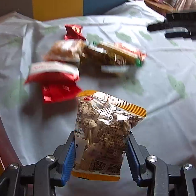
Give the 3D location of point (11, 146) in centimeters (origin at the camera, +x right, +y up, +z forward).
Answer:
(-12.1, -6.7, 13.7)

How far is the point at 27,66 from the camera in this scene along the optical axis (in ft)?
0.764

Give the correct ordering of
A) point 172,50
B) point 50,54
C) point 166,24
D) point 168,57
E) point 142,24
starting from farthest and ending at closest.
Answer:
point 142,24
point 172,50
point 168,57
point 50,54
point 166,24

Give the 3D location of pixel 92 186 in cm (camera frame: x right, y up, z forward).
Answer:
(-0.7, -10.7, 12.6)

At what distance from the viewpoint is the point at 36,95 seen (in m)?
0.194

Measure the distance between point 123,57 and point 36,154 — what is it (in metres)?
0.219

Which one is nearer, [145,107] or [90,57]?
[145,107]

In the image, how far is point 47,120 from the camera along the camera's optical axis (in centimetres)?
17.0

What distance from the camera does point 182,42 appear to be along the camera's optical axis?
0.416 m

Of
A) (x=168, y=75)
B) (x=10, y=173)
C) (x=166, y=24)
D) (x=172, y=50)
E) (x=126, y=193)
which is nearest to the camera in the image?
(x=10, y=173)

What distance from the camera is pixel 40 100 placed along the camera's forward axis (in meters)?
0.189

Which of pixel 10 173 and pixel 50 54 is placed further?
pixel 50 54

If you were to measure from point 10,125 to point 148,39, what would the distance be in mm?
427

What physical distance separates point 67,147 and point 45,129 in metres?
0.089

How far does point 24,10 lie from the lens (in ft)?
2.050

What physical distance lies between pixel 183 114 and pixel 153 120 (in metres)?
0.075

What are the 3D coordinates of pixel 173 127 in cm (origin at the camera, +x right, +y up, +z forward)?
(12.8, -4.9, 18.3)

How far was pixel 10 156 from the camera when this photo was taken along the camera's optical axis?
0.112m

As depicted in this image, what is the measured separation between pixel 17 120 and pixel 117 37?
0.320 m

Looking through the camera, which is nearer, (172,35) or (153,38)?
(172,35)

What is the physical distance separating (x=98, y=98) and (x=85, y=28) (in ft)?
1.011

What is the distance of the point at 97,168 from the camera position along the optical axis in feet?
0.313

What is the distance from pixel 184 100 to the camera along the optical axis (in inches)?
8.64
